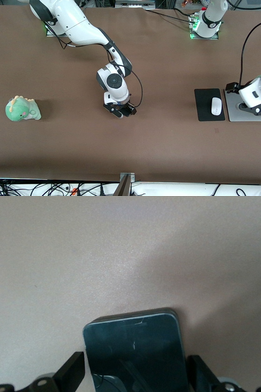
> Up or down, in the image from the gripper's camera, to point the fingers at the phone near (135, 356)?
up
